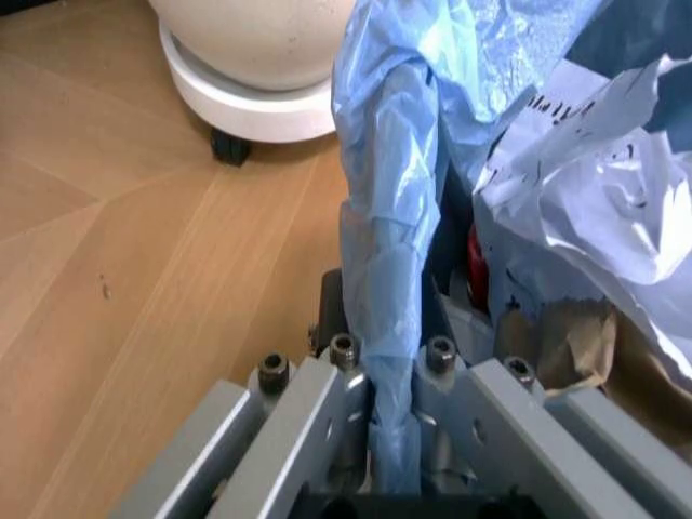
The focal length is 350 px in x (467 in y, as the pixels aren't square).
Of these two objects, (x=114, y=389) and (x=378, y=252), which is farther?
(x=114, y=389)

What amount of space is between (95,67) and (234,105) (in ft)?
1.221

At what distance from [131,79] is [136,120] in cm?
8.3

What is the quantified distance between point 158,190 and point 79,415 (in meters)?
0.256

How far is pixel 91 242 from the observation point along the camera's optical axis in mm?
507

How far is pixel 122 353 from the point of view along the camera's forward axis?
44.9 centimetres

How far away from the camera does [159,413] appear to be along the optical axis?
1.386ft

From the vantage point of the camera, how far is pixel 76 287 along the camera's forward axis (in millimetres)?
481

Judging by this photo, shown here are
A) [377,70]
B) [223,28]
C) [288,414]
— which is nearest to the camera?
[288,414]

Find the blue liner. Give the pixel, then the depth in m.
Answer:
(390, 271), 0.083 m

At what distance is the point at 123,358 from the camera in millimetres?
446

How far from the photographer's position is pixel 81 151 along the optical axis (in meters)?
0.568

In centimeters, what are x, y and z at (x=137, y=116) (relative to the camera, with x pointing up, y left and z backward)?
(18.9, 35.4, -60.0)

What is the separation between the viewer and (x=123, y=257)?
49.9 centimetres

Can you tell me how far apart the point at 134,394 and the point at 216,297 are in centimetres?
13.0

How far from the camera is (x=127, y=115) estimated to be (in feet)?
1.966

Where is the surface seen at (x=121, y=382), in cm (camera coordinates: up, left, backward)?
(-11.3, 27.8, -43.5)

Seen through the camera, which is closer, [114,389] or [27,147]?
[114,389]
